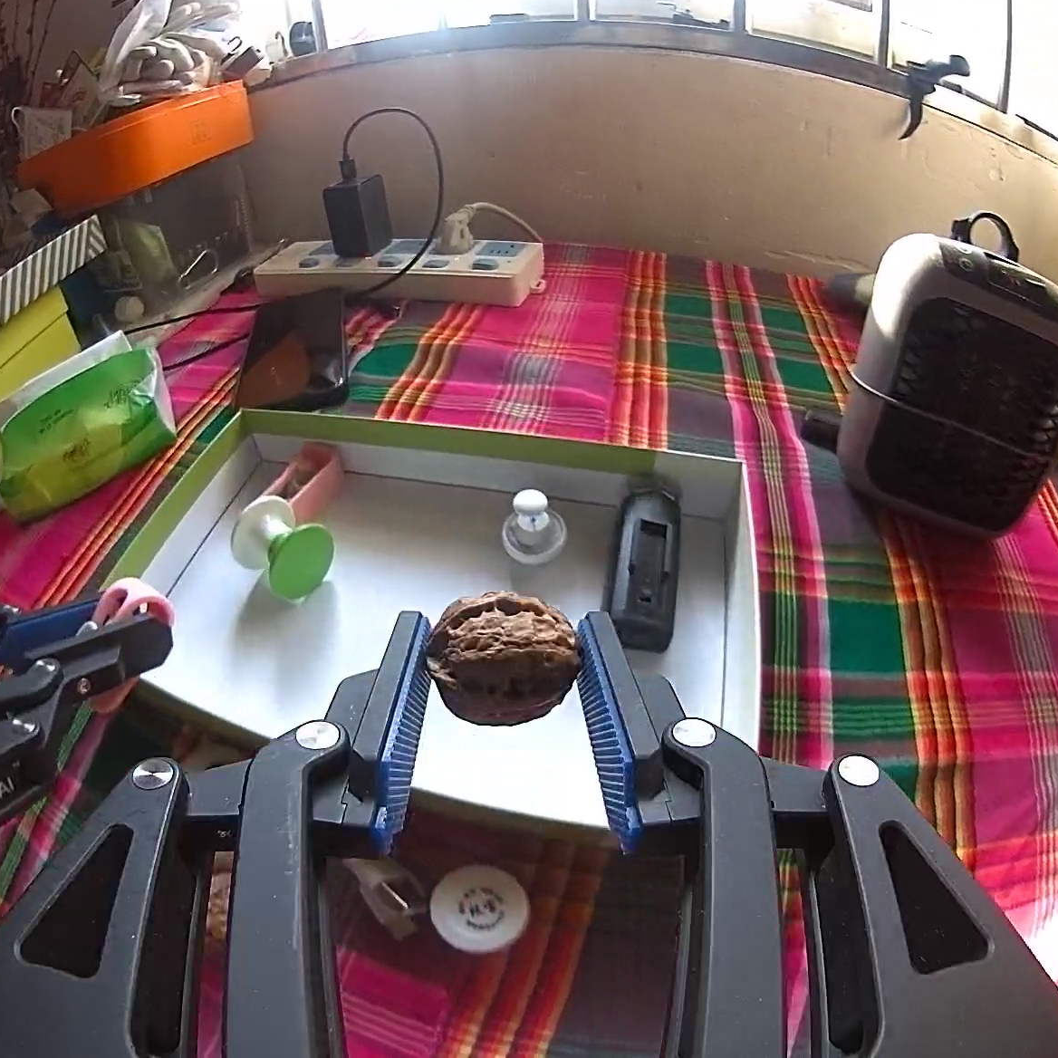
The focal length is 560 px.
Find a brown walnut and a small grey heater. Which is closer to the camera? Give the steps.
Brown walnut: at (503, 667), depth ≈ 10.4 cm
Small grey heater: at (965, 389), depth ≈ 17.0 cm
Compare the depths: 10.4 < 17.0
Closer: brown walnut
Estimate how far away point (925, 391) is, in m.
0.18
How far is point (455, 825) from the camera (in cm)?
15.3
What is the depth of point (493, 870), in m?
0.13
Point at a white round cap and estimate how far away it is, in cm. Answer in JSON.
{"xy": [482, 909], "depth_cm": 11.9}
